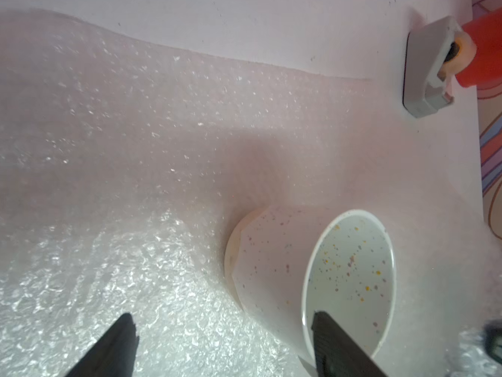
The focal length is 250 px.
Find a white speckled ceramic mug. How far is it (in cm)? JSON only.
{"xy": [307, 259], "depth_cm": 13.2}
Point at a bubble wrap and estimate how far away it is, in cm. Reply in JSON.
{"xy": [123, 144], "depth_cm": 17.0}
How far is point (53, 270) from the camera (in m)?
0.15
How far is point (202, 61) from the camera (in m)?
0.20
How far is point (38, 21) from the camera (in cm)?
14.9
